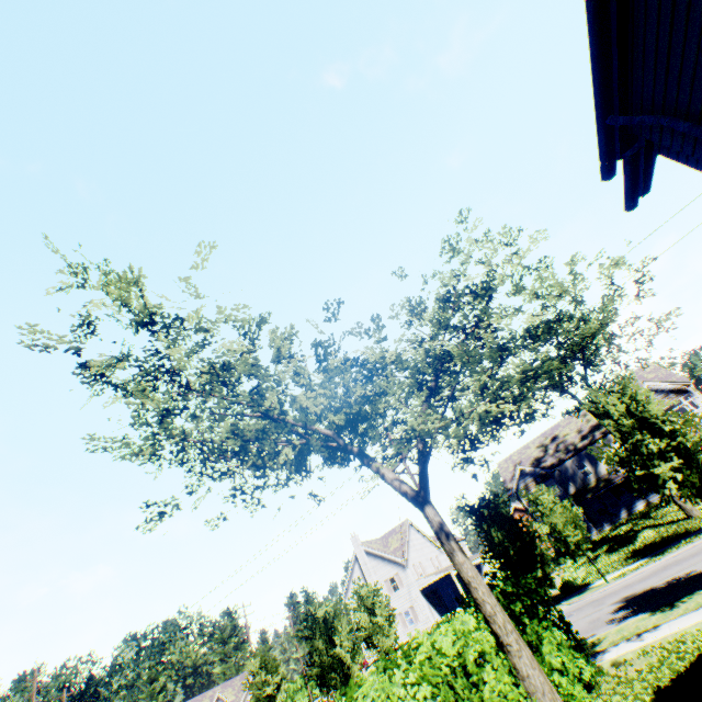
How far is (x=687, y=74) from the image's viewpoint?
13.8ft

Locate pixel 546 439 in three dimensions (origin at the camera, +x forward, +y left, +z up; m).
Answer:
(43.16, -24.07, -10.86)

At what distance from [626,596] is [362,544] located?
33585 millimetres

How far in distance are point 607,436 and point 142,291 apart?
44.1 meters

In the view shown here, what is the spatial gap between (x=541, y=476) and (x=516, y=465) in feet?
17.5

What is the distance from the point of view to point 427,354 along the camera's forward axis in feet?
37.0

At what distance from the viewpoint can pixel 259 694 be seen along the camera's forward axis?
32344 millimetres

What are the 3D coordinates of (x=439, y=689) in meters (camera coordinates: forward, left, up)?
(5.91, -1.49, -5.70)

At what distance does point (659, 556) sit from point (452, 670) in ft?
71.3

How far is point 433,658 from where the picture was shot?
6.20m

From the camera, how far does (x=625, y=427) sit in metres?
13.1

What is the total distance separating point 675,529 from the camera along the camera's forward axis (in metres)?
23.7

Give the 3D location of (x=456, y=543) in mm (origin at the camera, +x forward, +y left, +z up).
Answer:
(9008, -2716, -4940)

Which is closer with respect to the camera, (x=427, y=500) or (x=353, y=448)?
(x=427, y=500)

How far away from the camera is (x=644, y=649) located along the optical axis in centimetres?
1062

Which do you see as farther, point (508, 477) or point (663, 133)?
point (508, 477)

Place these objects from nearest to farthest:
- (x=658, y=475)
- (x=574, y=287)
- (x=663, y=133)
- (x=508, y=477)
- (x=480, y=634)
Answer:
(x=663, y=133)
(x=480, y=634)
(x=574, y=287)
(x=658, y=475)
(x=508, y=477)

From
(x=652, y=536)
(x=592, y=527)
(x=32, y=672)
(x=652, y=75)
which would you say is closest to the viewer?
(x=652, y=75)

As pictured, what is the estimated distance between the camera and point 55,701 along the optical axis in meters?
69.7

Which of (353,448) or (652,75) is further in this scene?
(353,448)

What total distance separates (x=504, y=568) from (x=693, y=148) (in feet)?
49.3

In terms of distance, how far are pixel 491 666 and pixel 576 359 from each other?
2594cm

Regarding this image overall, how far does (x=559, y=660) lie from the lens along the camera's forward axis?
9.13m
